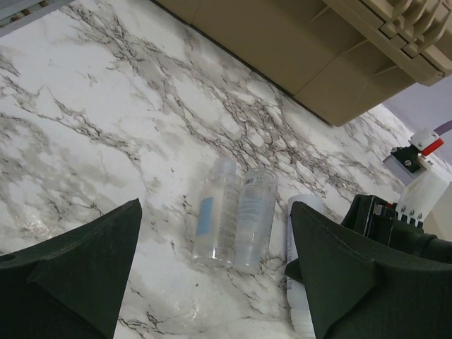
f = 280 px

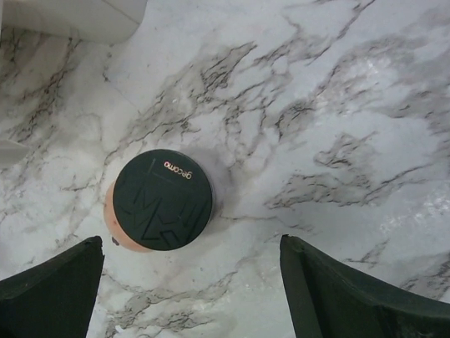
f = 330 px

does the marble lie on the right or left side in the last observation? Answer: right
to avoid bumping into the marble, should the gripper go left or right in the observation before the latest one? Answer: right
